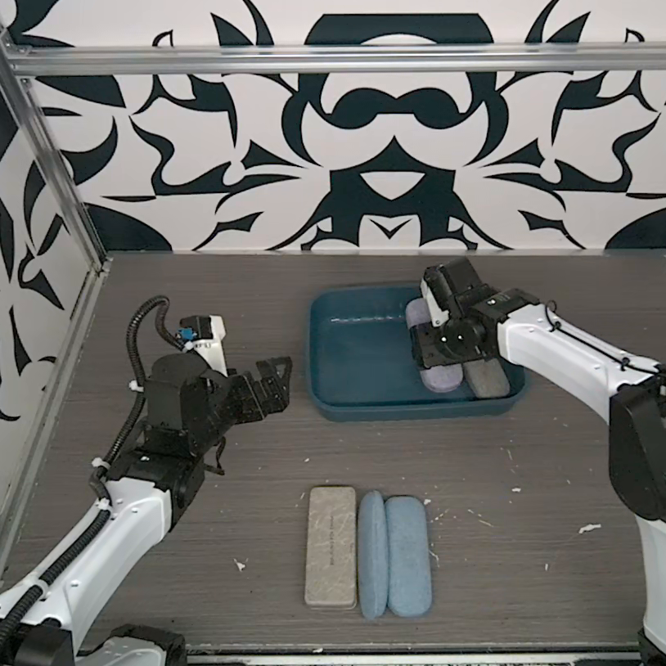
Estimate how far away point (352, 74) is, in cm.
98.8
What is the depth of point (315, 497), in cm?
88.7
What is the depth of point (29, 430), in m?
1.040
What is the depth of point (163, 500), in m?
0.583
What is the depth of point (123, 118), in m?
1.040
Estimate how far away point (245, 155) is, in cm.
110.1
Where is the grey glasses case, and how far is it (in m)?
(487, 378), 1.014 m
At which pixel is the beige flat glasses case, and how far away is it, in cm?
(330, 546), 83.9 cm
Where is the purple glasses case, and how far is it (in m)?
(438, 379), 0.950 m
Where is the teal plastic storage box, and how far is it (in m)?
(362, 365), 1.042 m
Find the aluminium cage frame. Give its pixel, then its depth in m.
(510, 51), 0.973 m
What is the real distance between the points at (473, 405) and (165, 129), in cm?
69.5
